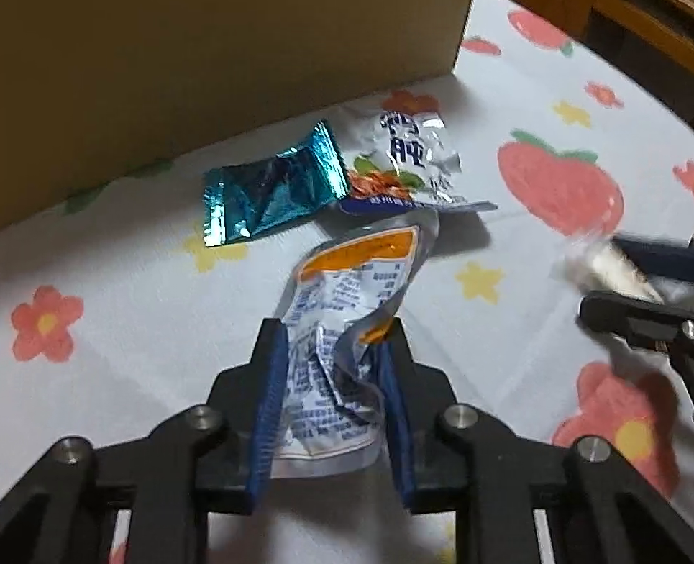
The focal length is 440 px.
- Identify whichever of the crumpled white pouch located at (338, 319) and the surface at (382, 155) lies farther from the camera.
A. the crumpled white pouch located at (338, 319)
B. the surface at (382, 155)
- B
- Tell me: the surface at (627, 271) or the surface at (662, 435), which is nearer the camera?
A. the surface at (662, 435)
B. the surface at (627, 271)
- A
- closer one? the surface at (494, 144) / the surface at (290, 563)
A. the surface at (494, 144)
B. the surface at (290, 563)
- B
